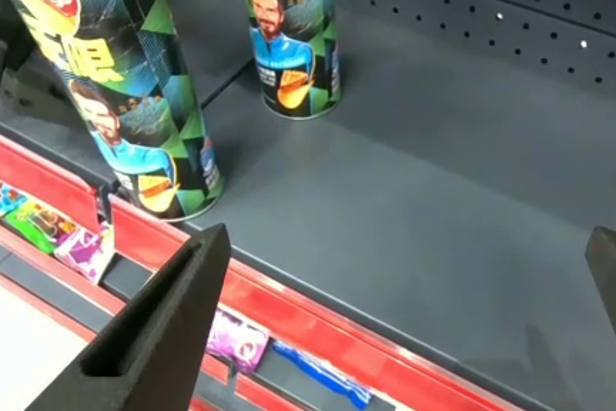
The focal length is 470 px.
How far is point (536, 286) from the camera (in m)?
0.310
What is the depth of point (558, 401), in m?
0.270
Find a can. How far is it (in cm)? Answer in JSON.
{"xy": [107, 40], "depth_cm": 21.4}
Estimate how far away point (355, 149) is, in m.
0.369
